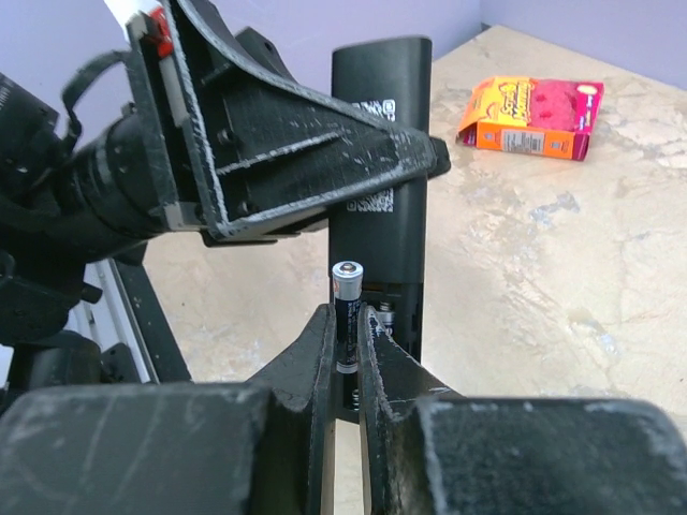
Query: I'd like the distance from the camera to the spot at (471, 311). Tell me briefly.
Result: Looks like 428 mm.
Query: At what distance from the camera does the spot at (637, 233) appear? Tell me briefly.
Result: Around 437 mm.
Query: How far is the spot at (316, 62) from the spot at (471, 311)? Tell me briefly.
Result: Around 435 mm.
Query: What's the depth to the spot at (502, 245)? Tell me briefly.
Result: Approximately 465 mm.
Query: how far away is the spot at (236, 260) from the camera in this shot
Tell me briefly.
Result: Roughly 543 mm.
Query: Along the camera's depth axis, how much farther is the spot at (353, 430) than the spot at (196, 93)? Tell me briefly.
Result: Depth difference is 227 mm.
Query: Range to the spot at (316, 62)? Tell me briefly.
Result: Close to 624 mm.
